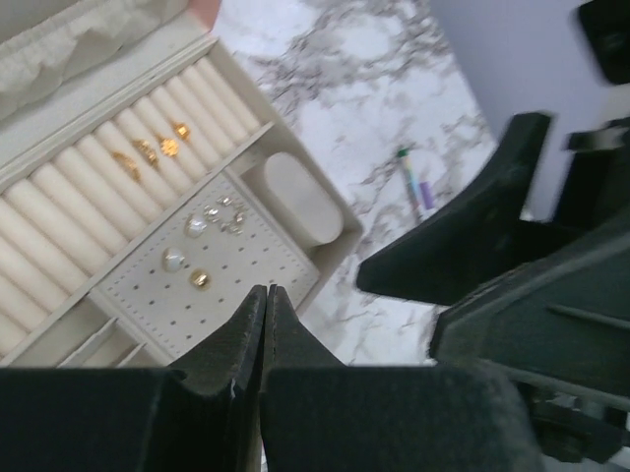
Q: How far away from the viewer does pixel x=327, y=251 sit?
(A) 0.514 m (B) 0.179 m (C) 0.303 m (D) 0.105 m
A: C
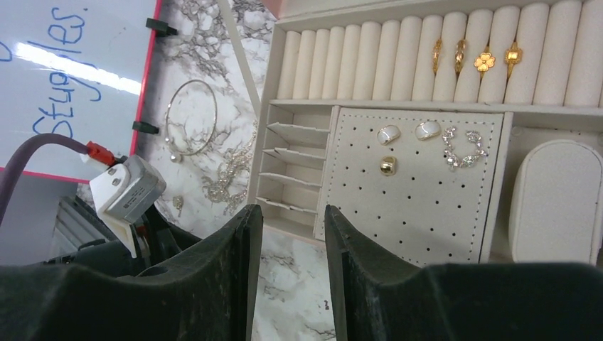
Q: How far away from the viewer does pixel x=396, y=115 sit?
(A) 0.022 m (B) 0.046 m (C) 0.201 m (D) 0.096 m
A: C
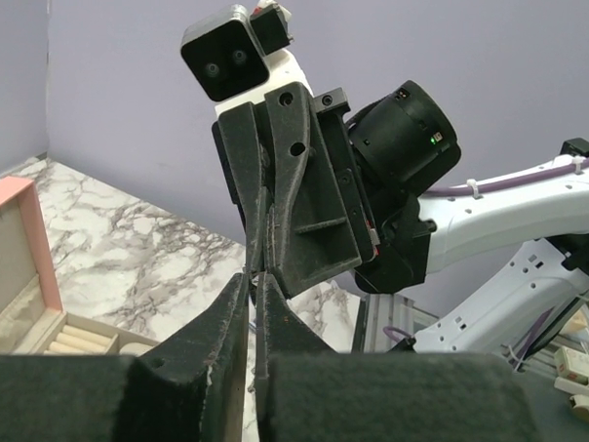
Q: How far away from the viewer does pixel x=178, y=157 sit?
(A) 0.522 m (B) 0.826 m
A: B
